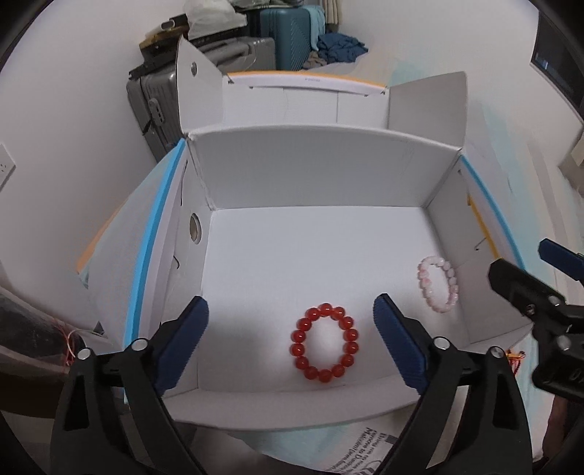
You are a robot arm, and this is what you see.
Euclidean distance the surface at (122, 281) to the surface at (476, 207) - 466 mm
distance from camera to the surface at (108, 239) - 271 mm
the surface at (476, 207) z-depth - 199 mm
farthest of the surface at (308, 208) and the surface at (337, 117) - the surface at (337, 117)
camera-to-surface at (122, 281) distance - 241 mm
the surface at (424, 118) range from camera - 279 mm
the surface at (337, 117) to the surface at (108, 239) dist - 468 mm
